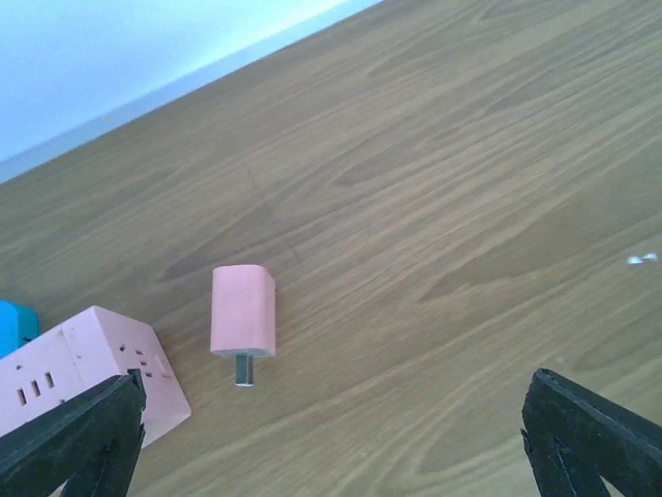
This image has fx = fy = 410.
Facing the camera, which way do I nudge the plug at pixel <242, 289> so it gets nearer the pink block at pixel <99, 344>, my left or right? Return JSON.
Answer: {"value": "right"}
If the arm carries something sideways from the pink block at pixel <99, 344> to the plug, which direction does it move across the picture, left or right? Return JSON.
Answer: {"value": "right"}
